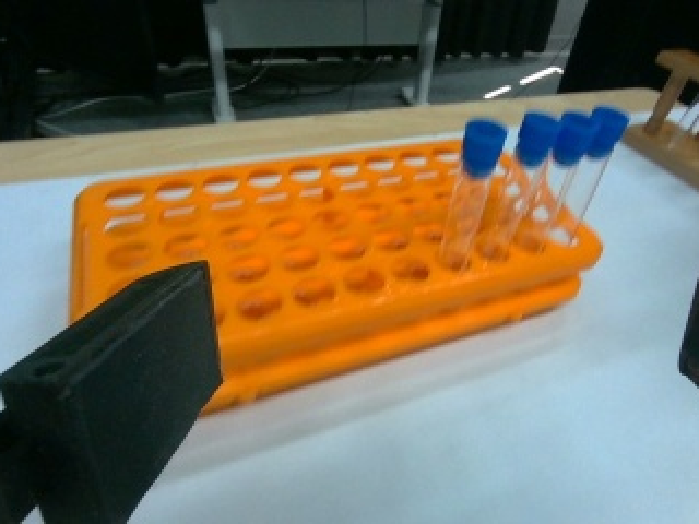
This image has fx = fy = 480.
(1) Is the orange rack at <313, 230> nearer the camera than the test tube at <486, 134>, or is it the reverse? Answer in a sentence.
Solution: Of the orange rack at <313, 230> and the test tube at <486, 134>, the lower depth value goes to the test tube.
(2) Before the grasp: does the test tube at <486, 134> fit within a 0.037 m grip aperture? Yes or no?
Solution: yes
